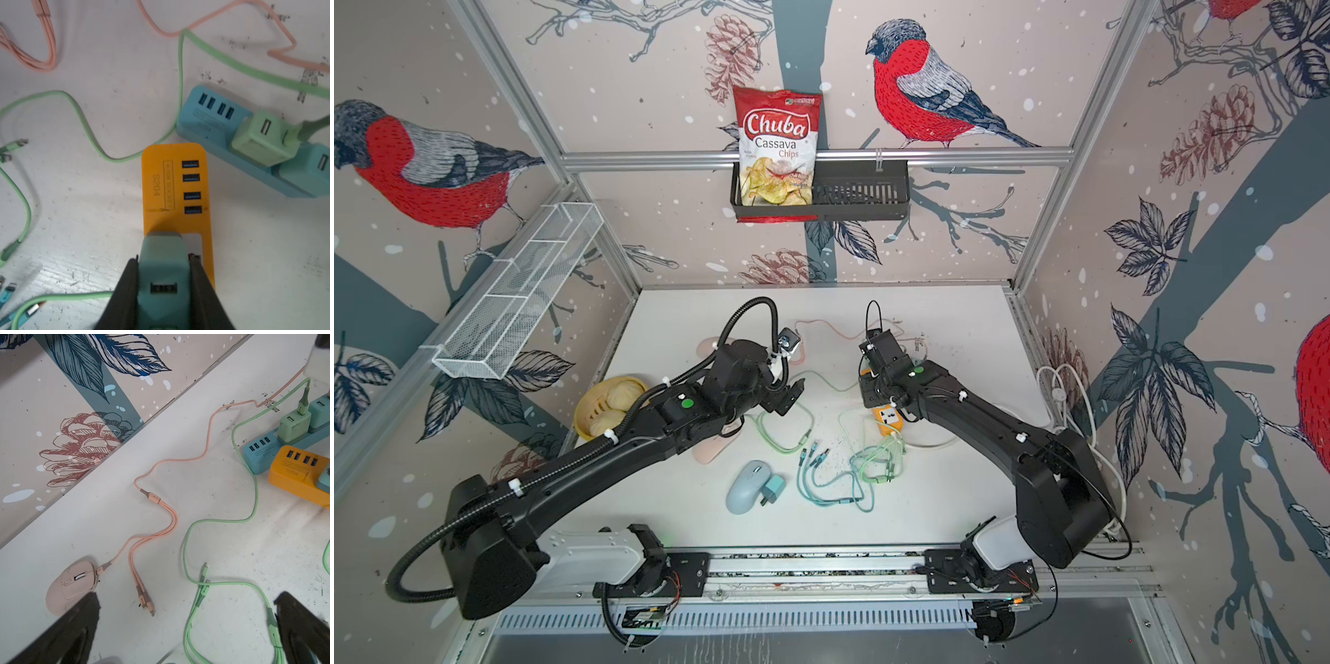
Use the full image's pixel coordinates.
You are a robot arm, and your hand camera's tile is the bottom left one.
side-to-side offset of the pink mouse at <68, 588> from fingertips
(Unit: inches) 8.2 to the left
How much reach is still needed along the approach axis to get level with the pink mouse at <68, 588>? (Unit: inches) 6.4
